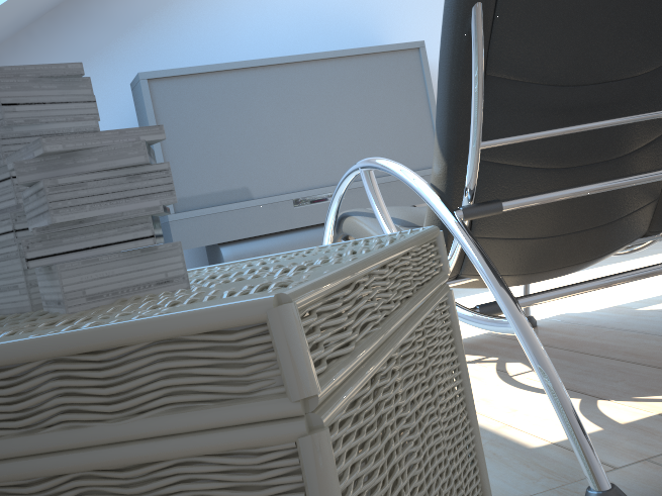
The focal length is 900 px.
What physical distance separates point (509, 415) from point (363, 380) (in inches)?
58.1

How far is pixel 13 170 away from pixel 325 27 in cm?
477

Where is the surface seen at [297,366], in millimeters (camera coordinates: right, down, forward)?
(-21, 77, 584)

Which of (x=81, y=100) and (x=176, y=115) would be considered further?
(x=176, y=115)

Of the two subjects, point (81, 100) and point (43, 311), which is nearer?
point (43, 311)

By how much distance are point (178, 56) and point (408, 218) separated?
10.7ft

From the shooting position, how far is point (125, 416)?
24.8 inches

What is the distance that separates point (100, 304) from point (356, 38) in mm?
4921

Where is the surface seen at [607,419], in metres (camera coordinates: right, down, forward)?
(0.60, 0.37, 1.91)

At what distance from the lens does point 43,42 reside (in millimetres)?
5167

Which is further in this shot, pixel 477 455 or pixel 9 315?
pixel 477 455

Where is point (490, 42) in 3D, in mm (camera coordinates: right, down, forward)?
(308, -396, 1718)

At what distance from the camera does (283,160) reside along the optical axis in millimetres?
5021

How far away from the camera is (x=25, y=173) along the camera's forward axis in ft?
3.03

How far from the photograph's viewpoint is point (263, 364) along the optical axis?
0.60 metres

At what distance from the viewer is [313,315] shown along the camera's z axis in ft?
2.10

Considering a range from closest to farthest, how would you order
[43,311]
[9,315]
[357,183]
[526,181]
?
[43,311] → [9,315] → [526,181] → [357,183]

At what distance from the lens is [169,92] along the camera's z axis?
15.8ft

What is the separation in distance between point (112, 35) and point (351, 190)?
1633 millimetres

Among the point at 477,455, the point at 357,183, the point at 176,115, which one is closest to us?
the point at 477,455

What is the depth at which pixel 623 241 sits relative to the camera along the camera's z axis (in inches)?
86.0

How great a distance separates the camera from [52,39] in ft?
17.0

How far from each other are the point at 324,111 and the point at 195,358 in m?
4.58
